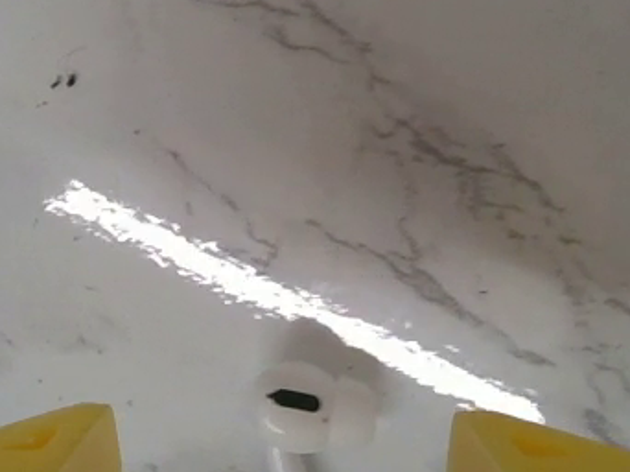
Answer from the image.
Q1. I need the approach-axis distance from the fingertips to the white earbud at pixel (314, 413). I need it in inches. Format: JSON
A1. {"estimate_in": 1.2}

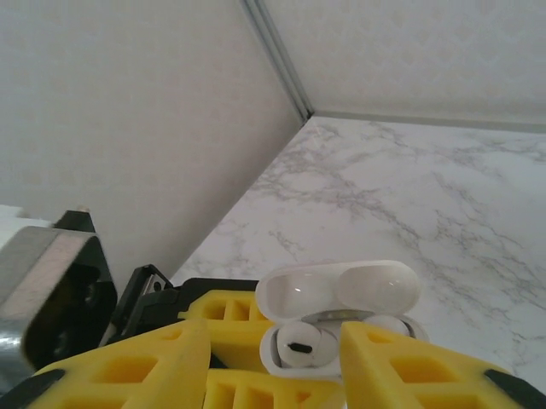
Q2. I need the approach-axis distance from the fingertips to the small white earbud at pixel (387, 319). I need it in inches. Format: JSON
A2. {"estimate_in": 0.8}

